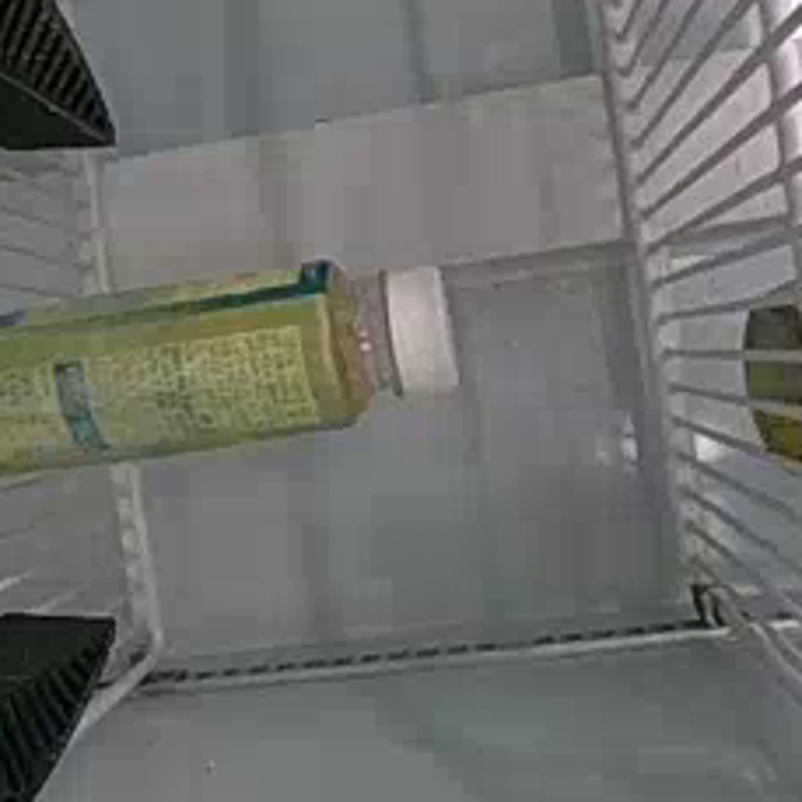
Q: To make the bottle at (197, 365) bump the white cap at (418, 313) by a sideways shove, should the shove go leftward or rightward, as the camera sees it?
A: rightward
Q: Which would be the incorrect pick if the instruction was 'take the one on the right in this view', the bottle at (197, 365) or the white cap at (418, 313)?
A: the bottle
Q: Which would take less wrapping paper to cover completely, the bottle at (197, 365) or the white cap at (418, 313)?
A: the white cap
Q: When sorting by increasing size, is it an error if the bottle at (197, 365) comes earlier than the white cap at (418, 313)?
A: yes
